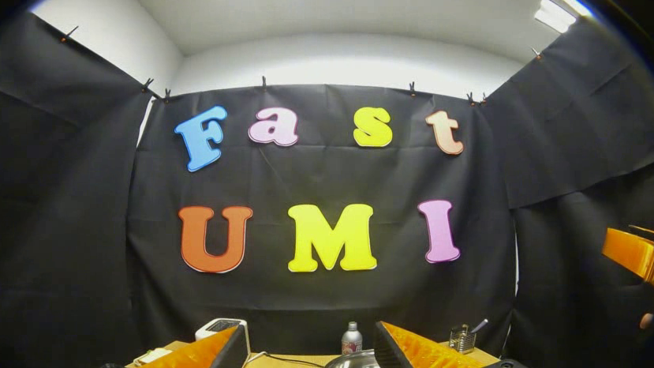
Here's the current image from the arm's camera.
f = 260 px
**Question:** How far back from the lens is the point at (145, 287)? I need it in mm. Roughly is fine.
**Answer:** approx. 756 millimetres

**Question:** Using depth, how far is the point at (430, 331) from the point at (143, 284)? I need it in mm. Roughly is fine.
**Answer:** approx. 1217 millimetres

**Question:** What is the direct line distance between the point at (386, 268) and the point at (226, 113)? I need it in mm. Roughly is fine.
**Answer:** approx. 1080 millimetres

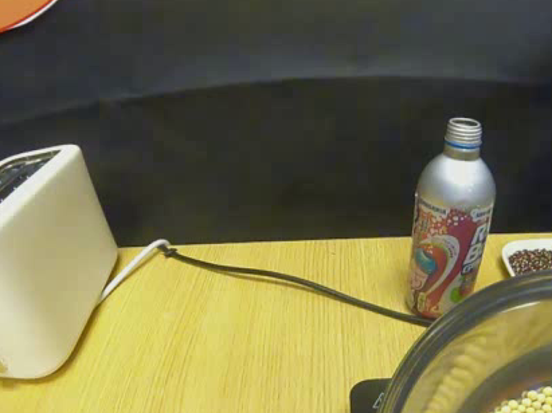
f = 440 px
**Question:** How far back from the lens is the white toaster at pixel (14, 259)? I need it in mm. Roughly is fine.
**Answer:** approx. 290 millimetres

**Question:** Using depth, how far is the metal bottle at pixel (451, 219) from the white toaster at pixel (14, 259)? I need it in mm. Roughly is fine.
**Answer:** approx. 335 millimetres

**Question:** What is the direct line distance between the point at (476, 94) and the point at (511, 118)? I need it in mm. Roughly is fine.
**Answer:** approx. 66 millimetres

